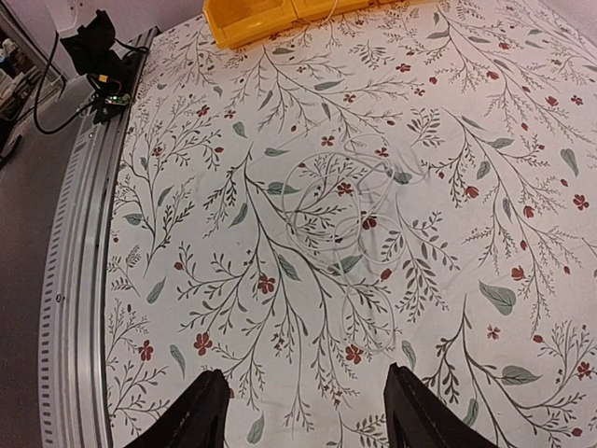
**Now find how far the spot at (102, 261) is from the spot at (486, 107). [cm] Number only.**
44.5

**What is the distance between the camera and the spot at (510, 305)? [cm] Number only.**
19.2

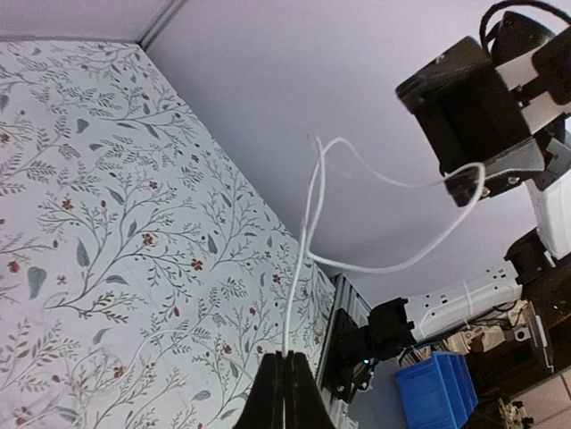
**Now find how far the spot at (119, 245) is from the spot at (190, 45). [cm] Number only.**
49.8

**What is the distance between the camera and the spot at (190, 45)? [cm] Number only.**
59.1

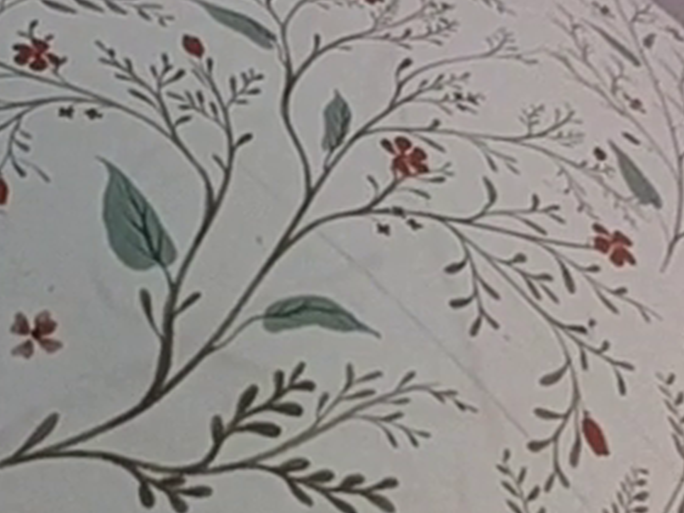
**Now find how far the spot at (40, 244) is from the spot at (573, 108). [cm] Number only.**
21.6

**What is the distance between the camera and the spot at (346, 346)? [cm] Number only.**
18.1

